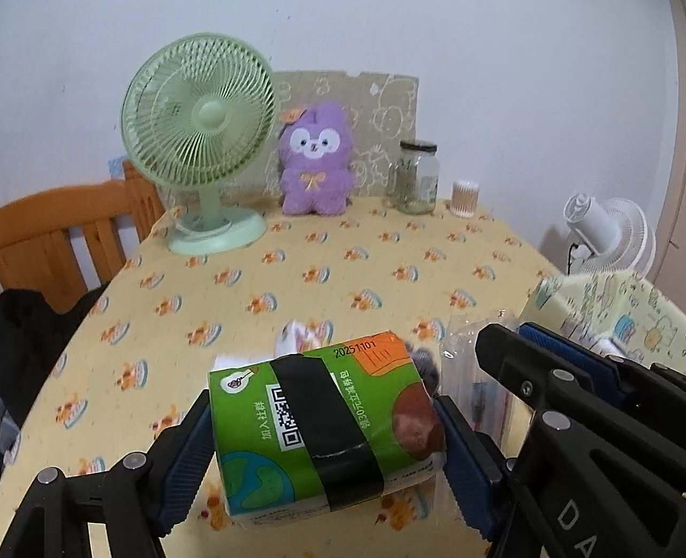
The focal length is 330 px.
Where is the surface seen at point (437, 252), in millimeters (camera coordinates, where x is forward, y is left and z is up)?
(489, -144, 42)

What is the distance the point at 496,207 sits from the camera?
2.511ft

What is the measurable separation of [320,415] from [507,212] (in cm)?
84.0

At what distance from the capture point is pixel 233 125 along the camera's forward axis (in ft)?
1.227

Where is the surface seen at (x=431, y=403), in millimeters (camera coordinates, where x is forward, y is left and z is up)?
(98, -29, -40)

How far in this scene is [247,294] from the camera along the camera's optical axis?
0.381m

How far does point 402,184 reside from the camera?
611 millimetres

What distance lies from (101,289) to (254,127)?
0.631 metres

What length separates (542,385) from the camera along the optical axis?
7.7 centimetres

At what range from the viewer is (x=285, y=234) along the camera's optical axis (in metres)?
0.534

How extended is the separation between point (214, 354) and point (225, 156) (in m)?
0.261

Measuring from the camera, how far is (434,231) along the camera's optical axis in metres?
0.558

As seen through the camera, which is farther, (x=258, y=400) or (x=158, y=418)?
(x=158, y=418)

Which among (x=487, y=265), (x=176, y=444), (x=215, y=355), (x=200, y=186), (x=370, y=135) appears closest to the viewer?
(x=176, y=444)

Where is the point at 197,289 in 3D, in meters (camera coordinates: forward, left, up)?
(0.388, 0.184, -0.011)

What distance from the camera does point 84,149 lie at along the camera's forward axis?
20.94 inches

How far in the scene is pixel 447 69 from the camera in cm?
58.2

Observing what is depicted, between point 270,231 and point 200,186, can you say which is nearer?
point 200,186

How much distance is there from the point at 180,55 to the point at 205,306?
31.3 centimetres

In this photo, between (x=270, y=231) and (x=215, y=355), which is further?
(x=270, y=231)

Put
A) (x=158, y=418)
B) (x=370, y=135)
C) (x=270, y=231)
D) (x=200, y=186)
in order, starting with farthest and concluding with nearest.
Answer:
(x=370, y=135) > (x=270, y=231) > (x=200, y=186) > (x=158, y=418)

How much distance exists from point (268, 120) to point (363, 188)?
32.6 centimetres

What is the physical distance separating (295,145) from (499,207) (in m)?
0.527
